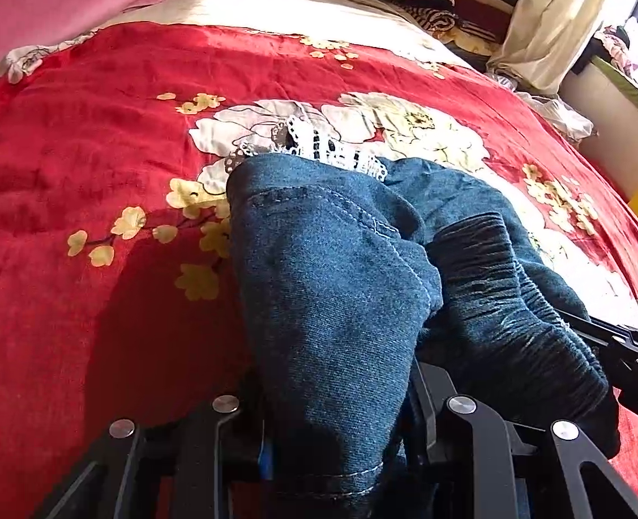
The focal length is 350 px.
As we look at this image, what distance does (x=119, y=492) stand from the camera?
0.162ft

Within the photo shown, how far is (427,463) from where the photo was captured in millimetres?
64

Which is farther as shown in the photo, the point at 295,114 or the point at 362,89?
the point at 362,89

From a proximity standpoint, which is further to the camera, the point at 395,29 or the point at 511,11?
the point at 511,11

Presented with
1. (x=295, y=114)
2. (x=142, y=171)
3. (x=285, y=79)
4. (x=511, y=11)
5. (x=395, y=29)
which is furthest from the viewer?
(x=511, y=11)

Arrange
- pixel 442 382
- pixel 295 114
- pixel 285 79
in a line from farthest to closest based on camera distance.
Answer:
1. pixel 285 79
2. pixel 295 114
3. pixel 442 382

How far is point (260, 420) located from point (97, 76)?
1.223ft

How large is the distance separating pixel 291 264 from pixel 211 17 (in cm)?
64.7

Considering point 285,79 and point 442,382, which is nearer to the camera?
point 442,382

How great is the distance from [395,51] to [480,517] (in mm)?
603

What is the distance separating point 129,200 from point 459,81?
1.698 ft

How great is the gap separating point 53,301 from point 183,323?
7.3cm

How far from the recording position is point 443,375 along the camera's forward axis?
0.09 meters

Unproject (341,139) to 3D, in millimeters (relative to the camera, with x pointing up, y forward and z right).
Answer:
(95, 266, 17)

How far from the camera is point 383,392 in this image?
0.08 metres

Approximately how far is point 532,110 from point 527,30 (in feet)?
4.00

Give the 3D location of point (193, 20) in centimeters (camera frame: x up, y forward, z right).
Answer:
(42.6, 49.1, -23.4)

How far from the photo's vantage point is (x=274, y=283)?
98mm

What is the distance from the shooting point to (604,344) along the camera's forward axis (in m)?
0.11

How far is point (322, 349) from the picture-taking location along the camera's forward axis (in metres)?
0.08

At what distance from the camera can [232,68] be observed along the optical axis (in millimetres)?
329

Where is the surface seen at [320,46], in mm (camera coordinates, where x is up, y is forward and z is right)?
(306, 437, -3)

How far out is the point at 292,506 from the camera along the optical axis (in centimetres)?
7.3
